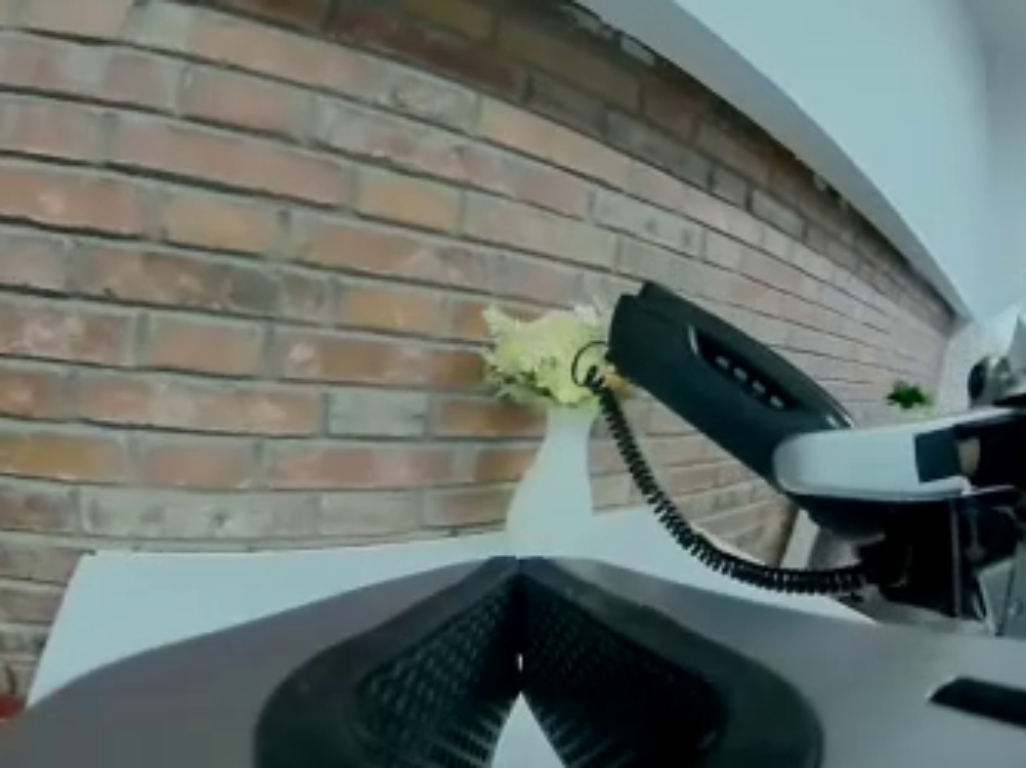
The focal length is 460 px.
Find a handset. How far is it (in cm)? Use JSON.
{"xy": [695, 364], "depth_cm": 23.4}
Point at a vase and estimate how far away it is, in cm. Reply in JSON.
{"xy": [551, 511], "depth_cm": 49.6}
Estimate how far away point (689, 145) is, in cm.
66.8
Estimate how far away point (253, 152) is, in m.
0.381
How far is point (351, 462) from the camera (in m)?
0.472
